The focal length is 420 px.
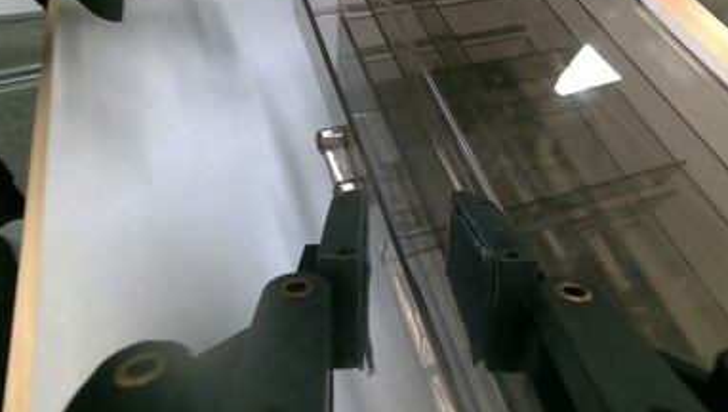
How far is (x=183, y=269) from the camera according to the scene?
225 mm

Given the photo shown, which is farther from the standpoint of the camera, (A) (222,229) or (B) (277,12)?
(B) (277,12)

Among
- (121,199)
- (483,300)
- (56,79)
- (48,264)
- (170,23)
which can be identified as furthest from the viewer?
(170,23)

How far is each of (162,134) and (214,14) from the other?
0.402 feet

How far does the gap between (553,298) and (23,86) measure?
1424 mm

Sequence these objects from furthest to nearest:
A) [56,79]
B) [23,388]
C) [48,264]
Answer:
1. [56,79]
2. [48,264]
3. [23,388]

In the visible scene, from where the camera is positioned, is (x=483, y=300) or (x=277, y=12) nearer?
(x=483, y=300)

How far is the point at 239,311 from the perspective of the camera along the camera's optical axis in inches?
8.46

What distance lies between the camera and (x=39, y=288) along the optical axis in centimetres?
21.8

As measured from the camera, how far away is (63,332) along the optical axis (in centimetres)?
20.7

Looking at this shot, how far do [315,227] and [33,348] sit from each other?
149 mm

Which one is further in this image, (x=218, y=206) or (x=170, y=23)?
(x=170, y=23)

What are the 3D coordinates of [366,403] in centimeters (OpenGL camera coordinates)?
(0.1, -9.3, -19.7)

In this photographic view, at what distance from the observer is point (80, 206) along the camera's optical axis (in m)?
0.240

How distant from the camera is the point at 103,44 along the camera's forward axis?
305 millimetres

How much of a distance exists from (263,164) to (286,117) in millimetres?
41

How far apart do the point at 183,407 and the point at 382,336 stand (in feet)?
0.551

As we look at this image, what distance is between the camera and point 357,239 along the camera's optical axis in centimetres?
8.1

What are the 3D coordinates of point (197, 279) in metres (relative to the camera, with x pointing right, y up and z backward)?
(-0.089, -0.039, -0.222)

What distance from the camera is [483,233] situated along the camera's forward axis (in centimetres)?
8.3

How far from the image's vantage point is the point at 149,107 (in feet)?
0.912

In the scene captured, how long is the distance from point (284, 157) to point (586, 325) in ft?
0.734

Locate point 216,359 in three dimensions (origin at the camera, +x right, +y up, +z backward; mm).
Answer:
(-21, -22, -60)
